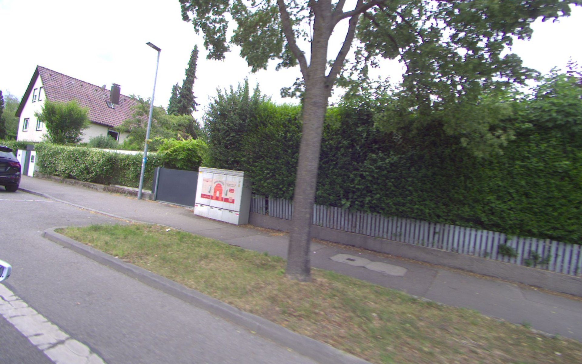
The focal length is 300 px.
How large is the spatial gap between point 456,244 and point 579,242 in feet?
6.88

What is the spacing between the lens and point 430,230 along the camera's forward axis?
7.09 metres

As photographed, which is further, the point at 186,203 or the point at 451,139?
the point at 186,203

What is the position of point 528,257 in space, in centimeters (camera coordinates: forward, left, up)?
(616, -486, -133)

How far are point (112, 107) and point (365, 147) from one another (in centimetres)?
3373

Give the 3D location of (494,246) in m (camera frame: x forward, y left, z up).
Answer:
(6.74, -4.57, -1.22)

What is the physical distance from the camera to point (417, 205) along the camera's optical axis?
7.12 meters

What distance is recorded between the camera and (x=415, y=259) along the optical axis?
7.17m

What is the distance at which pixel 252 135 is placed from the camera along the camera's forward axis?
9301 millimetres

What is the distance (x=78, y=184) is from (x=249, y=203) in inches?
412

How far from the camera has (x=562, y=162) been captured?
19.0ft

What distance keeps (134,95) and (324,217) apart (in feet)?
39.7

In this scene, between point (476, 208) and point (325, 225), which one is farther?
point (325, 225)

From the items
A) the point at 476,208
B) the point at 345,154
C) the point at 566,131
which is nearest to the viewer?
the point at 566,131

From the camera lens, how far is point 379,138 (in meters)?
7.64

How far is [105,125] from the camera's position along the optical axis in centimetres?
2983

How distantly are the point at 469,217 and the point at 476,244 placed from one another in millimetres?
667

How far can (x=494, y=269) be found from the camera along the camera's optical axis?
6.36m

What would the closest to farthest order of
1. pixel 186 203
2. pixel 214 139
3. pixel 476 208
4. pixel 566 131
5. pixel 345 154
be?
pixel 566 131, pixel 476 208, pixel 345 154, pixel 214 139, pixel 186 203

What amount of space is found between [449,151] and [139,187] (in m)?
12.4

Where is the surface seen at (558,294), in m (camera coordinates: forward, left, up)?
(5.72, -5.10, -1.93)

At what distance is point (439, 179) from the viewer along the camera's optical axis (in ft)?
22.3

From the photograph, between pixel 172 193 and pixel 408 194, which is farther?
pixel 172 193
